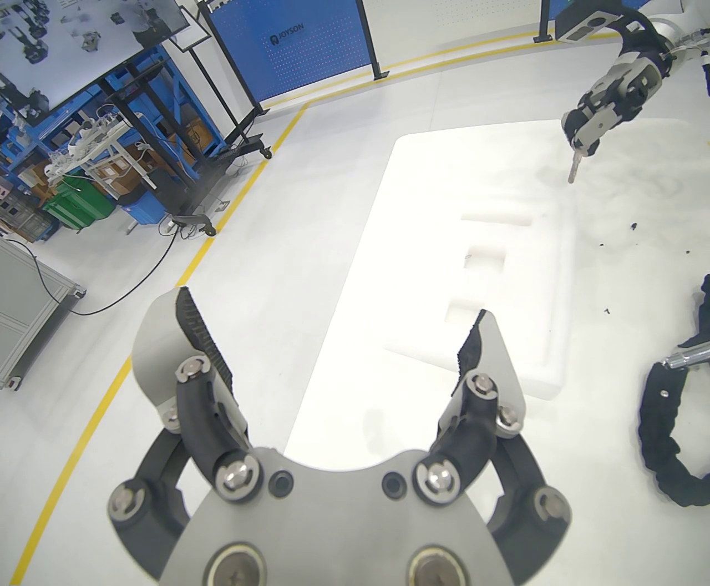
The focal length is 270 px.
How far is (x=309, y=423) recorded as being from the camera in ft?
1.098

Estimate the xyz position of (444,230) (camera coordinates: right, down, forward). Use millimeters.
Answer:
(161, -107, 412)

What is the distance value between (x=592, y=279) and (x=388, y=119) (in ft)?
7.268

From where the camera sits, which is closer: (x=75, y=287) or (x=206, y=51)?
(x=75, y=287)

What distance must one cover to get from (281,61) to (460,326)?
11.966 feet

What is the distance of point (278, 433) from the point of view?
3.150 ft

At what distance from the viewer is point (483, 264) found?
37.0 centimetres

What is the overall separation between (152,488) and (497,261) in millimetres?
416

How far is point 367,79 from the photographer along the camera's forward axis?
2699mm

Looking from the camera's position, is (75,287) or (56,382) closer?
(56,382)

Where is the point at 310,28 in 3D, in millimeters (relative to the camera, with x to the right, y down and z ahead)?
(-294, -2591, 2380)

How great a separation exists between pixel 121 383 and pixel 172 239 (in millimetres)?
1256

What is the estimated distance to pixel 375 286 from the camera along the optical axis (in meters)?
0.421

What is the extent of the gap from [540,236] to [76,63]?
6.823 feet

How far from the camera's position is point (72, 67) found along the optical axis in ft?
3.700

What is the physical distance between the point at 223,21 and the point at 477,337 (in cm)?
388.4

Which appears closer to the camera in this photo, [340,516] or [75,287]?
[340,516]

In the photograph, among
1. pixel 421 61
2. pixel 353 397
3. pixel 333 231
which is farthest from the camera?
pixel 421 61

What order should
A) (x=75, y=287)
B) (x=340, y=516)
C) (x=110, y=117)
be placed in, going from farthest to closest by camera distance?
(x=75, y=287) → (x=110, y=117) → (x=340, y=516)

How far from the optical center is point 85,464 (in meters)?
1.156

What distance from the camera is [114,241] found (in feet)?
8.671

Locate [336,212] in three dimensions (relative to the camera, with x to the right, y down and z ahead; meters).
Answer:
(-0.028, -0.521, 1.595)

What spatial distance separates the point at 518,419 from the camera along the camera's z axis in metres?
0.078
